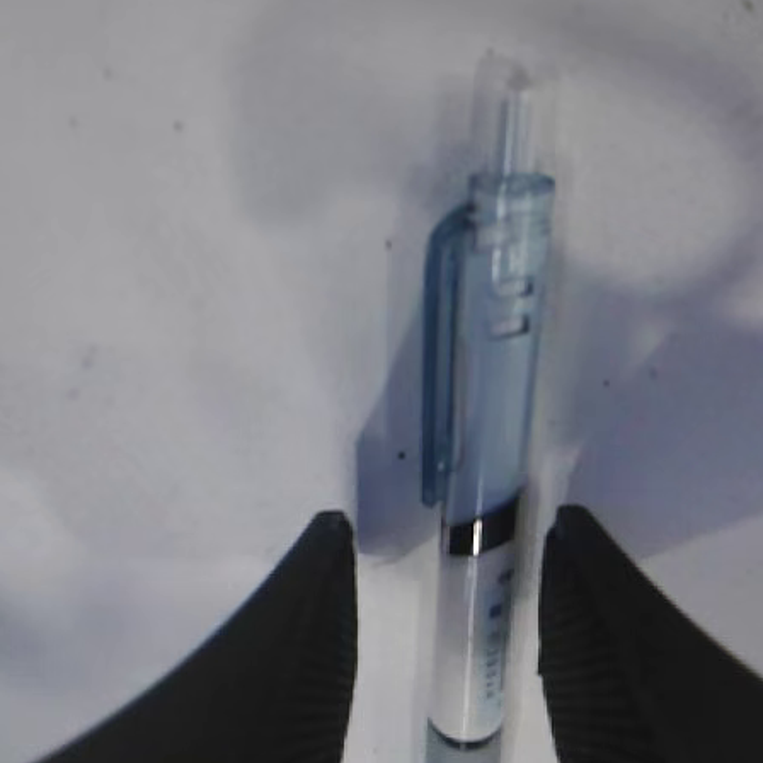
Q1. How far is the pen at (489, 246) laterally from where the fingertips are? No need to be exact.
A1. right 6 millimeters

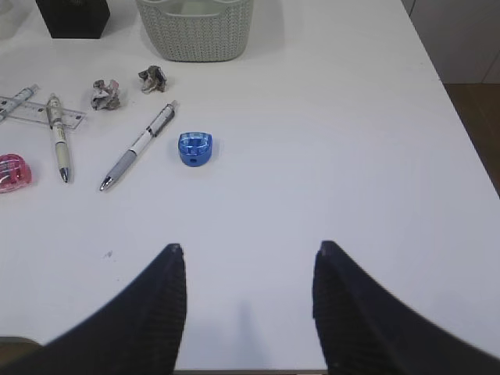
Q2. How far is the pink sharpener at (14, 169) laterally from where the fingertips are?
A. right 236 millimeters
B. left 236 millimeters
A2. B

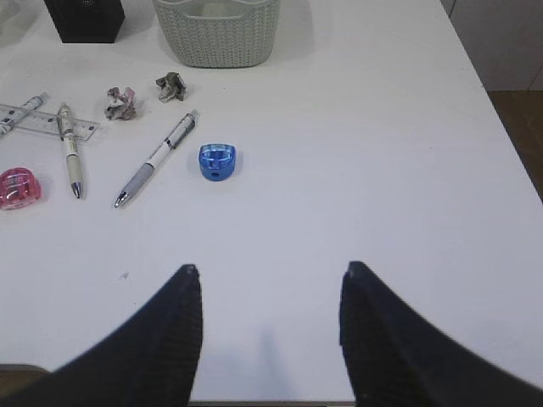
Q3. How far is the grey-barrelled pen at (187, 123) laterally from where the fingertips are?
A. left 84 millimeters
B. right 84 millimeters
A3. A

